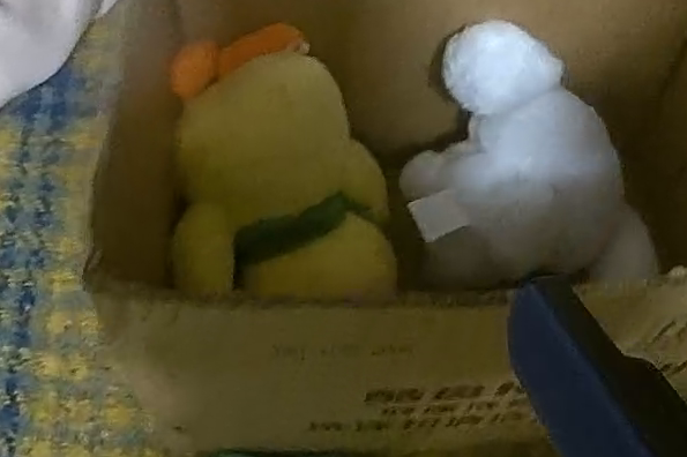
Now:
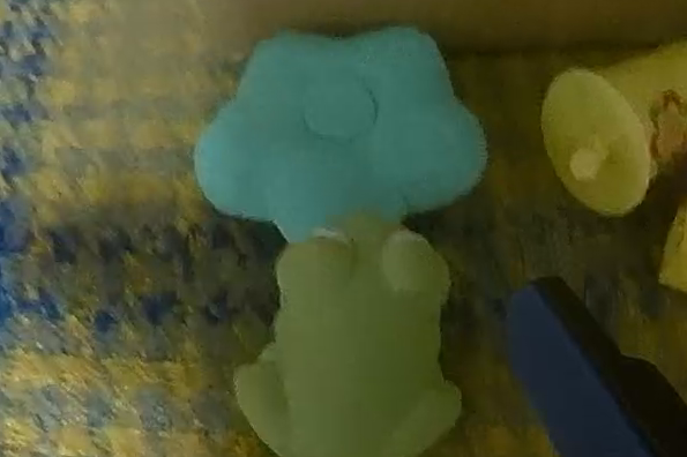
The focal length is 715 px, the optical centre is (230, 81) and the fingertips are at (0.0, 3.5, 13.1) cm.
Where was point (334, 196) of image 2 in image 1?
out of view
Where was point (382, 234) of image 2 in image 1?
out of view
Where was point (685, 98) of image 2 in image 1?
out of view
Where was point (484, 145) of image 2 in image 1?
out of view
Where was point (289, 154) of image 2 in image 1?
out of view
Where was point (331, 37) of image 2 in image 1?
out of view
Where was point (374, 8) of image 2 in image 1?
[307, 445]
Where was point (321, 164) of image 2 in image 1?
out of view
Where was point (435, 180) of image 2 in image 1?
out of view
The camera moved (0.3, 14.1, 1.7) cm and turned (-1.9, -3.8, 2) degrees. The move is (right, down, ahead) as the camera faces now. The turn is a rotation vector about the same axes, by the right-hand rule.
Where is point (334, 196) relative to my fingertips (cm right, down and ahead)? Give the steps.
Same point in image 1: out of view, so can't triangulate
Depth by eye ~ 17.9 cm
Right of the camera = (x - centre x) * depth / focal length = (334 - 230) * 17.9 / 715 = 2.6 cm
Down from the camera = (y - centre y) * depth / focal length = (196 - 81) * 17.9 / 715 = 2.9 cm
Offset = (right, down, depth) - fingertips = (2.6, 2.9, 17.9) - (0.0, 3.5, 13.1) = (2.6, -0.6, 4.8) cm
Between the fingers? no
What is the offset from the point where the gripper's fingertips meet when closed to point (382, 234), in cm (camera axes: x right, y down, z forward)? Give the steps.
Same point in image 1: out of view, so can't triangulate
Depth by eye ~ 14.9 cm
Right of the camera ~ 3.3 cm
Down from the camera ~ 3.3 cm
Offset = (right, down, depth) - fingertips = (3.3, 3.3, 14.9) - (0.0, 3.5, 13.1) = (3.3, -0.2, 1.8) cm
Between the fingers? no
